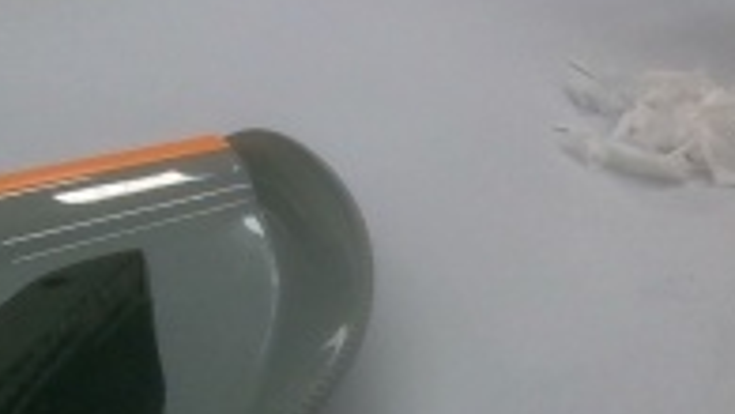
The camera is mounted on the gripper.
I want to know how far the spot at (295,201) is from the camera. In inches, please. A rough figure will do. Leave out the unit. 9
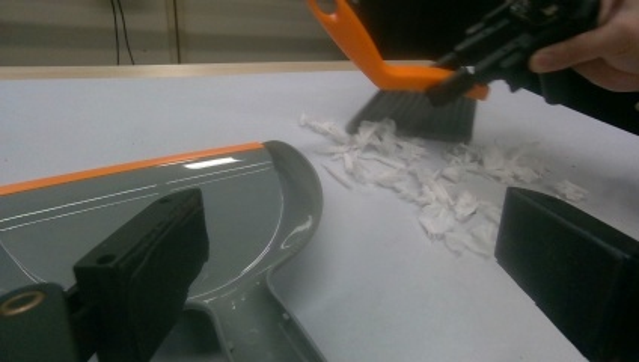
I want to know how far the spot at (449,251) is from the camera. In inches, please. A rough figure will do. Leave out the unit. 9
